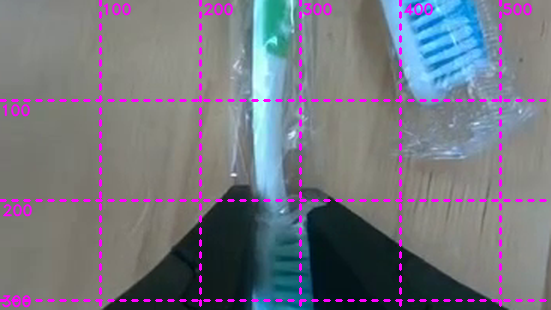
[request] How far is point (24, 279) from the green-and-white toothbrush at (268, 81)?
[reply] Roughly 6.2cm.
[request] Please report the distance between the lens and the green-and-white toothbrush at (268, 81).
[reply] I'd say 10.0cm.
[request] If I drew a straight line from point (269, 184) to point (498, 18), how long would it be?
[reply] 6.2cm or so.
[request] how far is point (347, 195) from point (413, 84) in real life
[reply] 2.6cm or so.
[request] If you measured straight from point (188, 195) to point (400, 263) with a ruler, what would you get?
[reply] About 4.5cm apart.
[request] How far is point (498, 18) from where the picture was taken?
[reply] It's 11.4cm away.
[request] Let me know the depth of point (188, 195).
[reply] The depth is 10.2cm.
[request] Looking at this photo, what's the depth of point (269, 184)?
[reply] It's about 10.0cm away.
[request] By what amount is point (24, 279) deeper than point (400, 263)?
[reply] Close to 2.2cm.
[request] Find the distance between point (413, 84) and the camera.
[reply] About 10.5cm from the camera.
